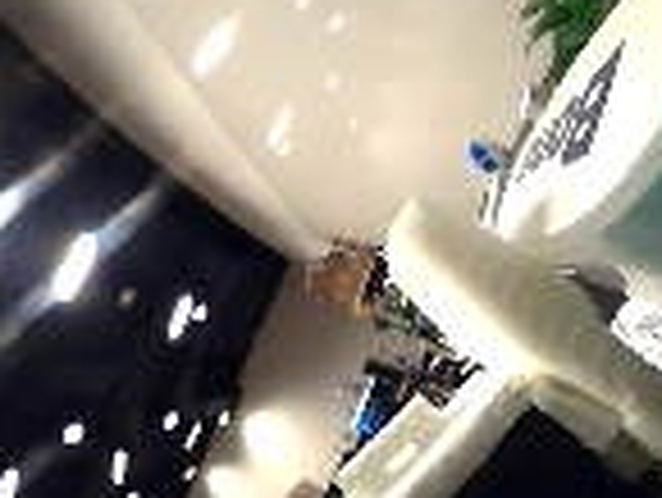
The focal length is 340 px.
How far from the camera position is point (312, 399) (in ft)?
18.886

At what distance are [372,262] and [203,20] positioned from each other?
6.782 feet

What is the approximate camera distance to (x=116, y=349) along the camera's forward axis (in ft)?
12.868

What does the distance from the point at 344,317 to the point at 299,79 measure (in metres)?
5.305

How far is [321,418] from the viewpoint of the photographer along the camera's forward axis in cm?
561.6

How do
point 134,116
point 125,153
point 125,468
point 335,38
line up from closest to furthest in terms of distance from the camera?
point 335,38 → point 134,116 → point 125,153 → point 125,468

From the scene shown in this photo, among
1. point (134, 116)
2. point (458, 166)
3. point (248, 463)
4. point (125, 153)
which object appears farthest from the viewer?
point (248, 463)

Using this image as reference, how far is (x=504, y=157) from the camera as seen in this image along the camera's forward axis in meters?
0.618

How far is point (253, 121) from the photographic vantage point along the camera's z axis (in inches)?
56.26

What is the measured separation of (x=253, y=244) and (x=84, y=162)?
3.142 m

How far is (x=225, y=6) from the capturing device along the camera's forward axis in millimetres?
844

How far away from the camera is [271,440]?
5.708 meters

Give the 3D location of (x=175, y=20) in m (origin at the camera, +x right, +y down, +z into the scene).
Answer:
(-0.546, -0.750, 0.971)

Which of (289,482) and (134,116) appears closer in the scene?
(134,116)

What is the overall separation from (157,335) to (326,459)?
127.80 inches

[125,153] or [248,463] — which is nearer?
[125,153]

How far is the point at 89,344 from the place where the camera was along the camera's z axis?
3559 millimetres

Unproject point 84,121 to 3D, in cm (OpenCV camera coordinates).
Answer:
(-240.1, -112.3, 280.3)

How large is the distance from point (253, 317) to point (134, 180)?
11.425 ft

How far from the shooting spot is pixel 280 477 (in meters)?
5.430

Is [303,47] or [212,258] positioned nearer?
[303,47]

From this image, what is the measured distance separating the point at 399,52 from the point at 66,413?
4.915 m

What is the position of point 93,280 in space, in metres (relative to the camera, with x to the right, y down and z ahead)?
(-2.582, 0.437, 3.441)
